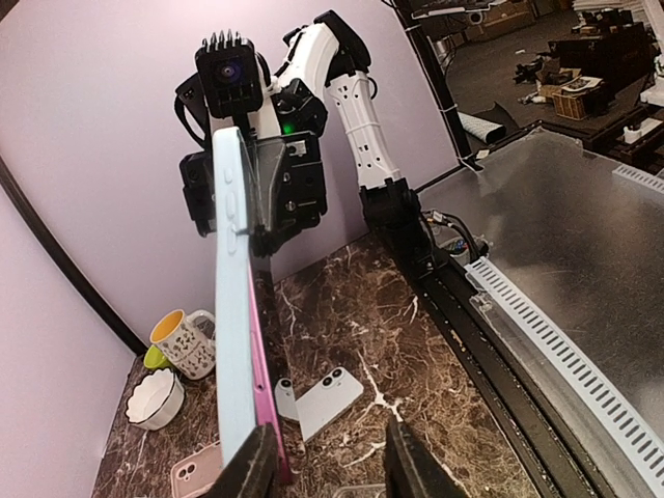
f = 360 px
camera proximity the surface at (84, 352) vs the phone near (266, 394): the phone near (266, 394)
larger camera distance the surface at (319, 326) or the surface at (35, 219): the surface at (35, 219)
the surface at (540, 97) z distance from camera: 287.8 centimeters
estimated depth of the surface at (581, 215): 48.2 centimeters
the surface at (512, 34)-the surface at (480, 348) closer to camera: the surface at (480, 348)
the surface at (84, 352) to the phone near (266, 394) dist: 86.3 centimeters
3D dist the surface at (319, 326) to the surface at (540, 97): 355.5 centimeters
